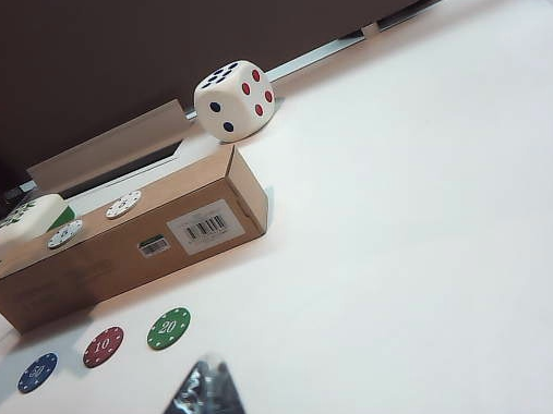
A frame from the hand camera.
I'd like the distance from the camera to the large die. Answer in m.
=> 0.628 m
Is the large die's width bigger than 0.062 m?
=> yes
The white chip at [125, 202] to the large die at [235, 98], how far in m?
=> 0.216 m
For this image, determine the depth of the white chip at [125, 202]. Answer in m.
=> 0.480 m
